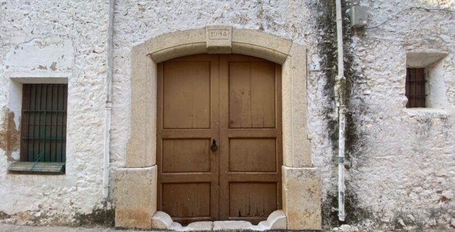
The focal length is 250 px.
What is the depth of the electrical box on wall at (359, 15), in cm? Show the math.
Edges: (358, 5), (358, 27)
True size: about 26.6 cm
Size in pixels = 27 - 5 = 22 px
Depth = focal length * true size / size in pixels = 250 * 26.6 / 22 = 302.3 cm
